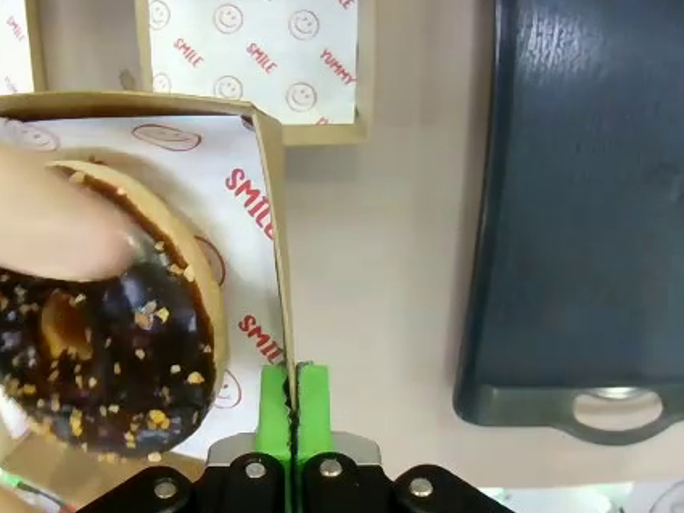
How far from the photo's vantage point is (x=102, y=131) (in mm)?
127

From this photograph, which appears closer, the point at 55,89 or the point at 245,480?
the point at 245,480

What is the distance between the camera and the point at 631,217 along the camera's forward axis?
1.183ft

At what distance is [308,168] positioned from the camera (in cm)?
36.2

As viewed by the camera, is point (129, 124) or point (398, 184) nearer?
point (129, 124)

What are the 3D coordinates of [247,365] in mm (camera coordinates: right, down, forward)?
(-26, 30, 156)

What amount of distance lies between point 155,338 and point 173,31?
249mm

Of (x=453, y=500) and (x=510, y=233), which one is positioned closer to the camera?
(x=453, y=500)

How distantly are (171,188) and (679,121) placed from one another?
0.332m

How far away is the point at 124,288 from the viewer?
0.412 feet

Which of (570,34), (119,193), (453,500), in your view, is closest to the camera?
(453,500)

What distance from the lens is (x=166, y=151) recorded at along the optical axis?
129mm

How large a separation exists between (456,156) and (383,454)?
264 mm

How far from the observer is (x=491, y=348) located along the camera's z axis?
414 mm

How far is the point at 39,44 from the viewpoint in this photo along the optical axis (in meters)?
0.328

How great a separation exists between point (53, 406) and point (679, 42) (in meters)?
0.376

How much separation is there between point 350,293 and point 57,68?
251mm

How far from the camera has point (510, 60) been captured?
12.45 inches

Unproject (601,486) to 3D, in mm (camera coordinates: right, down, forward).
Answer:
(329, 287, 647)

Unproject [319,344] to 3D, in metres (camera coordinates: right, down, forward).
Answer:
(-0.016, 0.065, 0.425)

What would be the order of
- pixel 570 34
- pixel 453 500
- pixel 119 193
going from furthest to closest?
pixel 570 34 > pixel 119 193 > pixel 453 500

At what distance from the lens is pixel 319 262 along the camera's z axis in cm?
39.2

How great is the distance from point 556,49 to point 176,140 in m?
0.268
